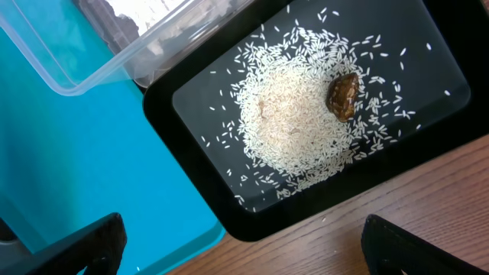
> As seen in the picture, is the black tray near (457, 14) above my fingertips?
Yes.
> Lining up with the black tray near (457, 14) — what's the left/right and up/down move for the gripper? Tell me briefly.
Move the gripper 6.6 in right and 3.1 in up.
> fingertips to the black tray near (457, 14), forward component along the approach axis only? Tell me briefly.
Approx. 5.7 in.
